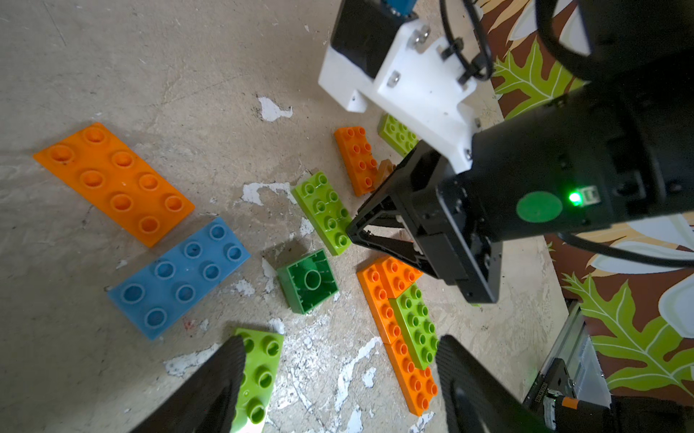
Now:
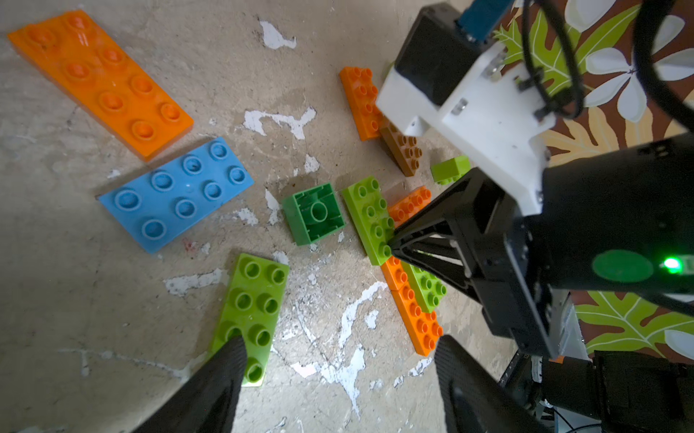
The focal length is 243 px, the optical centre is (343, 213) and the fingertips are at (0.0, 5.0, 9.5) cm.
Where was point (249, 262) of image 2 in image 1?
[245, 338]
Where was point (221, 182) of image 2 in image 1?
[218, 262]
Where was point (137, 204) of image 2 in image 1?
[140, 296]
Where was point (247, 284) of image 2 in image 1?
[242, 359]
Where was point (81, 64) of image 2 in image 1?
[95, 173]
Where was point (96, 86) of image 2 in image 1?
[108, 188]
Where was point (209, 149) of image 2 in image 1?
[208, 232]
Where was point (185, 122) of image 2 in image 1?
[187, 209]
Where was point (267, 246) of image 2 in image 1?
[263, 315]
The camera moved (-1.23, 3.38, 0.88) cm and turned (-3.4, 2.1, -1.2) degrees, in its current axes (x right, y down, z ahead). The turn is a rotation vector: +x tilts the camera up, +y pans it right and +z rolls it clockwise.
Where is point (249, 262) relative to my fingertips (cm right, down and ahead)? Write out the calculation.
Match in image 1: (245, 338)
Lens distortion: small, but non-square pixels can throw off triangulation
Depth by eye ≈ 13.7 cm
Right of the camera ≈ -5.3 cm
Down from the camera ≈ 2.6 cm
From the fingertips = (right, down, depth) - fingertips = (-5.3, 2.6, 13.7) - (0.0, 5.0, 9.5) = (-5.3, -2.4, 4.2) cm
Between the fingers? no
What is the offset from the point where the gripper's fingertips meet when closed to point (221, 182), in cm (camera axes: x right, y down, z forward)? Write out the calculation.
Match in image 1: (218, 262)
Lens distortion: small, but non-square pixels can throw off triangulation
Depth by eye ≈ 13.9 cm
Right of the camera ≈ -7.0 cm
Down from the camera ≈ -1.6 cm
From the fingertips = (right, down, depth) - fingertips = (-7.0, -1.6, 13.9) - (0.0, 5.0, 9.5) = (-7.0, -6.6, 4.4) cm
Between the fingers? no
